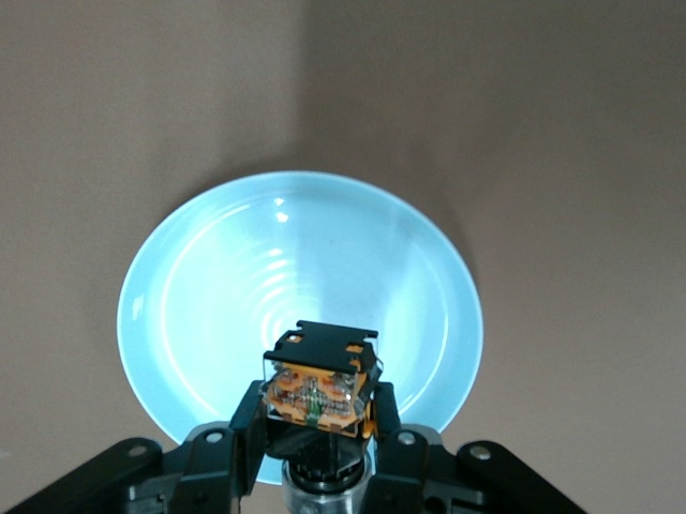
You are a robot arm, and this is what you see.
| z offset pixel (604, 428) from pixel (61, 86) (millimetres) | 74 |
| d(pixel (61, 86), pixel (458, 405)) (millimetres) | 244 |
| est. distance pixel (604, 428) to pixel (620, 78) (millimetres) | 203 |
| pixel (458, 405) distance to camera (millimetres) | 220 |
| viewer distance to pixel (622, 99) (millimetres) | 188 |
